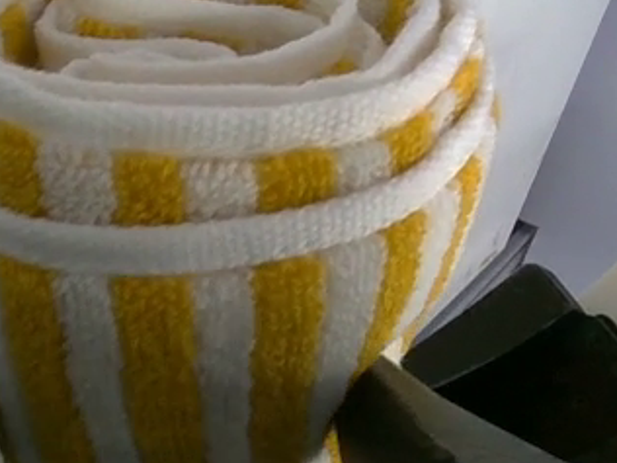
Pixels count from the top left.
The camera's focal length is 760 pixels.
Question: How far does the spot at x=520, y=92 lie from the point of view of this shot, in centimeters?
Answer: 46.6 cm

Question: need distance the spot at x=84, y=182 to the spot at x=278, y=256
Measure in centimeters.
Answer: 2.5 cm

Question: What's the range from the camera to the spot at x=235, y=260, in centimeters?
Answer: 9.2 cm

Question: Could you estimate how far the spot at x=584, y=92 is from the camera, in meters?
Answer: 0.673 m

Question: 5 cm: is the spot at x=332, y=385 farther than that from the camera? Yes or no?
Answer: yes

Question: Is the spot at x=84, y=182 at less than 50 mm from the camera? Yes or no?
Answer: no

